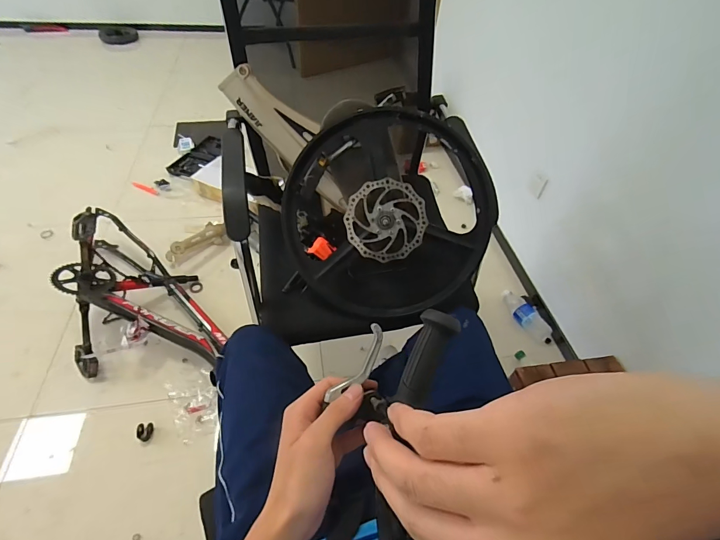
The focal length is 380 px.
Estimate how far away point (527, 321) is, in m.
1.259
